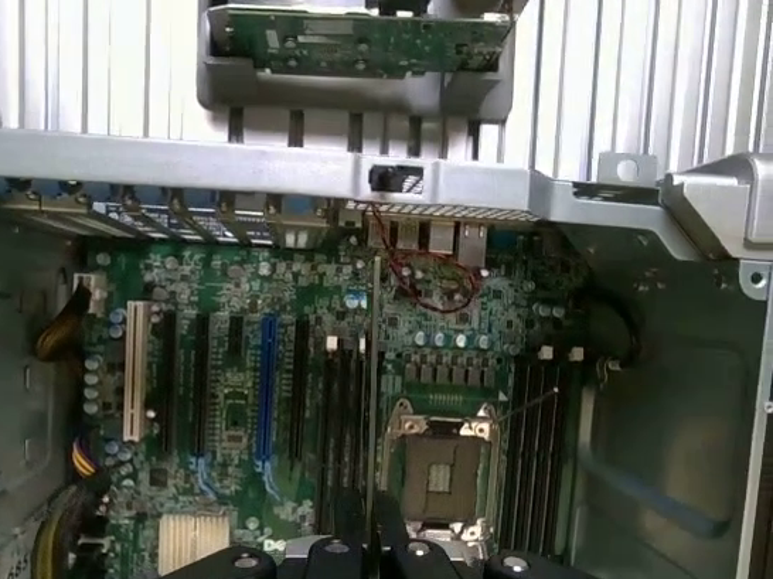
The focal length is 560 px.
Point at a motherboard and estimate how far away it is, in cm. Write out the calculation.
Position in the image: (261, 381)
Endpoints: (82, 417), (512, 403)
Apparent size = sqrt((512 - 82)**2 + (417 - 403)**2) = 430 px
Real size ~ 27.9 cm
Distance from the camera = focal length * real size / apparent size = 560 * 27.9 / 430 = 36.3 cm
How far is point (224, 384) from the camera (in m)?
0.358
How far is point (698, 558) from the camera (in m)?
0.258
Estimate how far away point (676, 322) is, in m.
0.281
